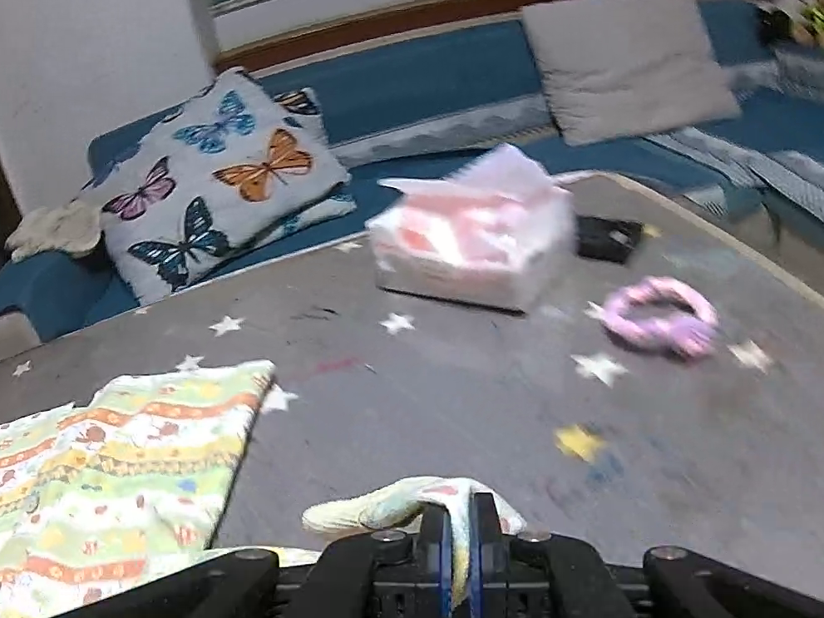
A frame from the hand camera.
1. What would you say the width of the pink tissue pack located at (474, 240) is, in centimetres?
13.3
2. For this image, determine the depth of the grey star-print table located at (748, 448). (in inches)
10.5
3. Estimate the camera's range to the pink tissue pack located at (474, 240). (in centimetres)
38.6
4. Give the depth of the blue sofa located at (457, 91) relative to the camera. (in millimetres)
1710
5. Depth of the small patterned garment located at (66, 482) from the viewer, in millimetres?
331
